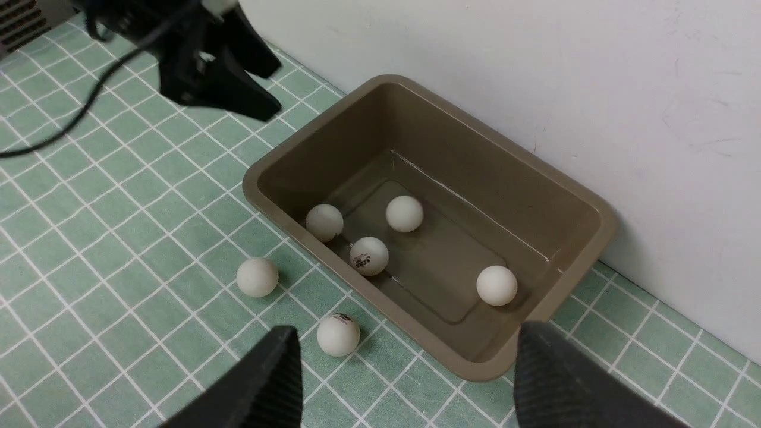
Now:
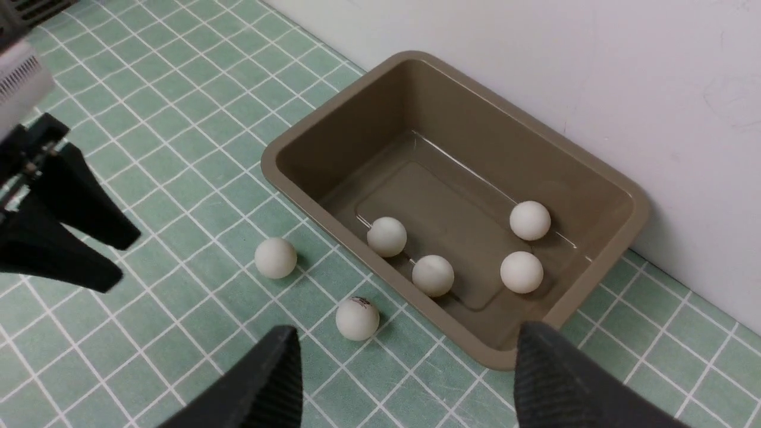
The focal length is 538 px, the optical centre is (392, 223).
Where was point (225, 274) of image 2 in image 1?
[207, 294]
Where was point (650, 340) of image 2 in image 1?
[620, 348]
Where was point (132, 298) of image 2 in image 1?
[115, 320]
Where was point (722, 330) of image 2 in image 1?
[688, 337]
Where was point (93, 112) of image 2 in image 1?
[75, 136]
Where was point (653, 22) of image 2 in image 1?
[611, 48]
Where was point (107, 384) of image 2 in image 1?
[90, 406]
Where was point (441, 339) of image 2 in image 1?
[420, 352]
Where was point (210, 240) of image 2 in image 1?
[192, 260]
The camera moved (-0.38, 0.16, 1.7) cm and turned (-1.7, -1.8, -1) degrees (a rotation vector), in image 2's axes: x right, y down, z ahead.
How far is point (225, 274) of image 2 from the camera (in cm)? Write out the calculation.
Same point in image 1: (207, 294)
Lens distortion: small
Corrected for the turn = (207, 294) rotated by (1.7, 1.8, 1) degrees = (225, 274)
Disparity in x = 225 − 225 = 0 px, too small to triangulate
Estimated depth ≈ 53.6 cm
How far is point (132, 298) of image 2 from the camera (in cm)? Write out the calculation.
Same point in image 1: (115, 320)
Lens distortion: small
Corrected for the turn = (115, 320) rotated by (1.7, 1.8, 1) degrees = (136, 298)
Disparity in x = 136 − 132 = 4 px, too small to triangulate
Estimated depth ≈ 52.0 cm
